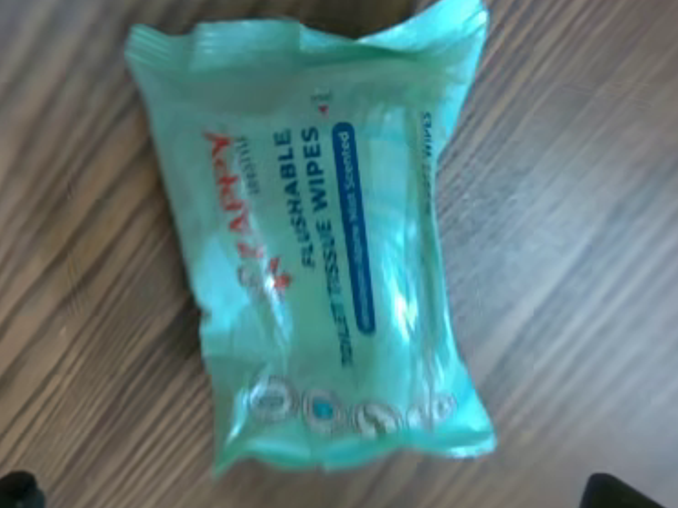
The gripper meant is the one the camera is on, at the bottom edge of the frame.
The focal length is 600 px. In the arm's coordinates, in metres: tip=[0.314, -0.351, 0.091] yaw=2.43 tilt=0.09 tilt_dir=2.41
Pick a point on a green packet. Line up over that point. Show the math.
Green packet: pixel (306, 114)
Going straight down, the gripper lands at: (276, 315)
Offset right in the image ~ 0.007 m
Offset up in the image ~ 0.052 m
Image right, in the arm's axes = (cos(yaw), sin(yaw)) = (cos(2.43), sin(2.43)) = (-0.757, 0.653)
Image up, in the arm's axes = (-sin(yaw), cos(yaw)) = (-0.653, -0.757)
Move = offset right * image right + offset up * image up = 0.007 * (-0.757, 0.653) + 0.052 * (-0.653, -0.757) = (-0.039, -0.035) m
Target = tip + move = (0.314, -0.351) + (-0.039, -0.035) = (0.275, -0.386) m
Length of the move = sqrt((-0.039)**2 + (-0.035)**2) = 0.052 m
Lined up already (within 0.02 m)? 0.052 >= 0.02, so no
